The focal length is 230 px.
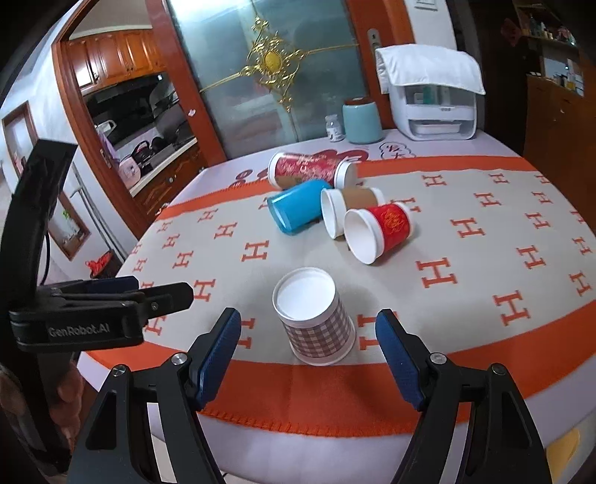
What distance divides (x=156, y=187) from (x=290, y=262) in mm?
1603

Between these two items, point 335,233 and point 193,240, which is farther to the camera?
point 193,240

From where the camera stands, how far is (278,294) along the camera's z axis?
196 mm

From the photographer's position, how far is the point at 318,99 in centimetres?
68.9

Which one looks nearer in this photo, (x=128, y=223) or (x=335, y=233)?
(x=335, y=233)

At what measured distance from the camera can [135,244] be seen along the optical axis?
126.8 centimetres

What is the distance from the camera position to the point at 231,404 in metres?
0.21

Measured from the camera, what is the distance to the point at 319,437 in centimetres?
16.7

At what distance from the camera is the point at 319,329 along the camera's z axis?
181 millimetres

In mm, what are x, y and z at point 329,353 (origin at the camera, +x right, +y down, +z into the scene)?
(21, 96, 210)

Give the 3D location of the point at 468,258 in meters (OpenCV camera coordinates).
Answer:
(0.220, 0.005, 0.259)

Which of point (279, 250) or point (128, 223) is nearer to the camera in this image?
point (279, 250)

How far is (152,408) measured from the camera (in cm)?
20.6

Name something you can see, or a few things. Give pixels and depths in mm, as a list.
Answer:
- plaid cup [316,320]: 173 mm
- blue cup [296,207]: 357 mm
- brown cup [345,206]: 307 mm
- long red tube [311,169]: 413 mm
- cloth [466,283]: 237 mm
- red cup [380,231]: 260 mm

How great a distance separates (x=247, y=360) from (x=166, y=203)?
5.524 ft

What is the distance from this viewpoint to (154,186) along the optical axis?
1.36m

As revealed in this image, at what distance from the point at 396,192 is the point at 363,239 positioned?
0.569 feet

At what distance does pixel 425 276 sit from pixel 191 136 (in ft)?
8.16
